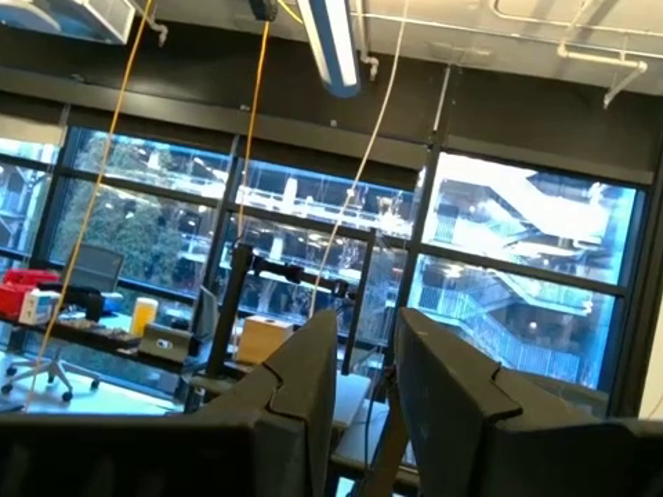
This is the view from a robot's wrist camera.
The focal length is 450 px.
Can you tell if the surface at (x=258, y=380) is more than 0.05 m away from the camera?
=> yes
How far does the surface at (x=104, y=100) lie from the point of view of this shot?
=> about 3.84 m
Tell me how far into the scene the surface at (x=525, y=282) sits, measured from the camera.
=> about 3.46 m
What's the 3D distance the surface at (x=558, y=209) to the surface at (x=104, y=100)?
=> about 3.87 m
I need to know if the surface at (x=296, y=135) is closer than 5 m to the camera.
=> yes
